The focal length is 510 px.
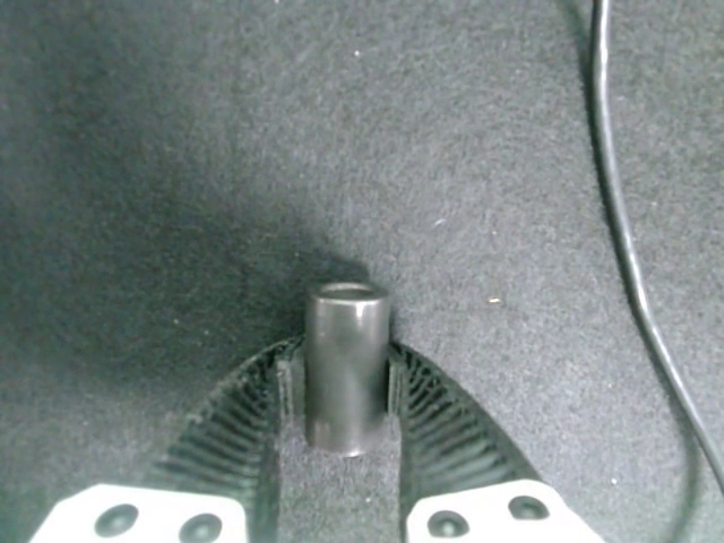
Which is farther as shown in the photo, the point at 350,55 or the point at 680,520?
the point at 680,520

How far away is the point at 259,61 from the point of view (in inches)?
4.50

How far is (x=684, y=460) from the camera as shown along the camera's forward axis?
138mm

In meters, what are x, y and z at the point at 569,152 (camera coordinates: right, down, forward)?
(0.046, -0.028, 0.121)

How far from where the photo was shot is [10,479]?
0.416ft

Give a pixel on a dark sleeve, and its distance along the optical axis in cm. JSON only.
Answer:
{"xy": [347, 367], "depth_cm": 11.3}

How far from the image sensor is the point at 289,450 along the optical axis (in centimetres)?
13.4

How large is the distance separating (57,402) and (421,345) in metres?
0.09

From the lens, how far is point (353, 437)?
11.6 centimetres

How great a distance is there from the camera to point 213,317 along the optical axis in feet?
0.40

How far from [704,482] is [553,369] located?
5.6cm

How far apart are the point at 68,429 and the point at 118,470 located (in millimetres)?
16

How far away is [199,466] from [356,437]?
0.135ft

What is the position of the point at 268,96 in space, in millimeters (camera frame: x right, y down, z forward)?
(-24, -40, 116)

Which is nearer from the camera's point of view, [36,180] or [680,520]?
[36,180]

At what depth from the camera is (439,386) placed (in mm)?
107

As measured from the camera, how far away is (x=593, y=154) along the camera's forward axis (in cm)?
12.2
